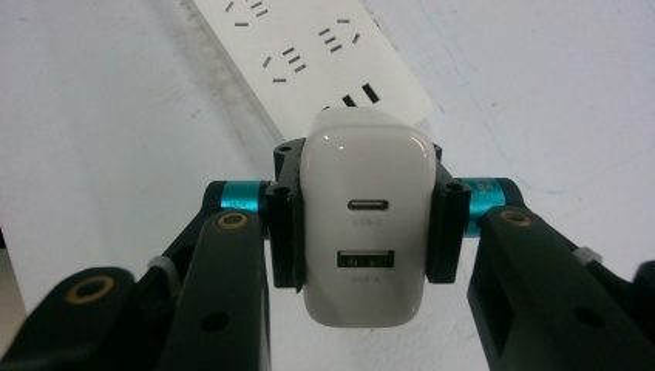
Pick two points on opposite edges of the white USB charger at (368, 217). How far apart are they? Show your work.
Real size: about 3.3 cm
Edges: (304, 217), (428, 218)
Size in pixels = sqrt((428 - 304)^2 + (218 - 217)^2) = 124 px
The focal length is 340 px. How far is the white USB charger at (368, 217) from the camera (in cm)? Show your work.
Distance = focal length * real size / size in pixels = 340 * 3.3 / 124 = 9.0 cm
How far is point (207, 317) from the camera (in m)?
0.051
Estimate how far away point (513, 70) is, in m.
0.242
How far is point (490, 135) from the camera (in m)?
0.229
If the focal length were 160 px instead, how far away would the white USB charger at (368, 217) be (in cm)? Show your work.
Distance = focal length * real size / size in pixels = 160 * 3.3 / 124 = 4.3 cm
